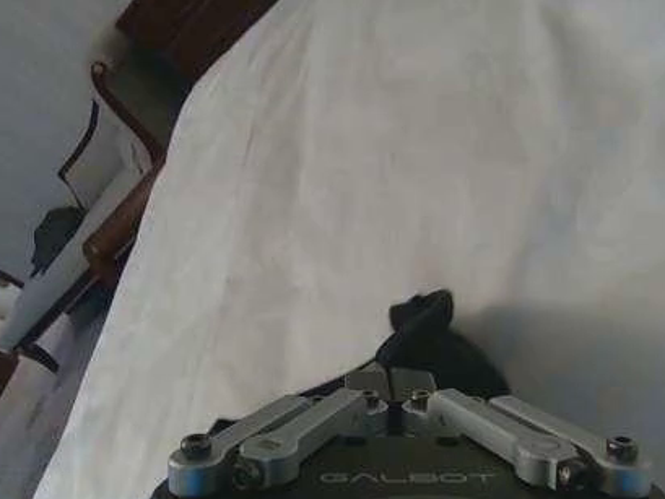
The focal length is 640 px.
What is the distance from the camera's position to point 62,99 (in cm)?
346.1

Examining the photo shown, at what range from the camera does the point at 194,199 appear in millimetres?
898

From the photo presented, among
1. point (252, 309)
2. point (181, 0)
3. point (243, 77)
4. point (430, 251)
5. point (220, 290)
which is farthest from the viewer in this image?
point (181, 0)

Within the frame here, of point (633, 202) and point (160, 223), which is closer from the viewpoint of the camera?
point (633, 202)

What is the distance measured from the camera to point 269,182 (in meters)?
0.69

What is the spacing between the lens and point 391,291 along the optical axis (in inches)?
16.03

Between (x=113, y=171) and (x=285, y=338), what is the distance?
342.5 cm

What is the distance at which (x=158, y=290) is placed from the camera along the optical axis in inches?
31.09

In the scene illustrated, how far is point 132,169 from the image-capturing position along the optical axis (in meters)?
3.10

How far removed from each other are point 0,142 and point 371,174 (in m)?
3.66

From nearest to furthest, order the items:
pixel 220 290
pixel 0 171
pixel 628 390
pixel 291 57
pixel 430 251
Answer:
pixel 628 390 → pixel 430 251 → pixel 220 290 → pixel 291 57 → pixel 0 171

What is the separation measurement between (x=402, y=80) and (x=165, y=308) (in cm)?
37.0

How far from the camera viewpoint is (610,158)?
0.33m

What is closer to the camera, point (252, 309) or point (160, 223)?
point (252, 309)

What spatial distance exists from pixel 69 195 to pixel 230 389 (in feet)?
12.04

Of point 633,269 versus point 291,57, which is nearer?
point 633,269

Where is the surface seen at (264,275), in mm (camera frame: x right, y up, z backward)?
(-59, -22, -561)

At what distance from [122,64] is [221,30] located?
45.9 cm

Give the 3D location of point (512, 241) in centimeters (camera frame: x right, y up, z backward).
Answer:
(10.1, 0.5, -35.2)

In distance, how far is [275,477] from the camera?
0.14m

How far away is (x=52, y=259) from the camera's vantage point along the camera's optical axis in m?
3.55

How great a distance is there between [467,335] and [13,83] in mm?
3652

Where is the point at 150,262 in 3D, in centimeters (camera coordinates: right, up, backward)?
(-25.8, -1.8, -91.4)
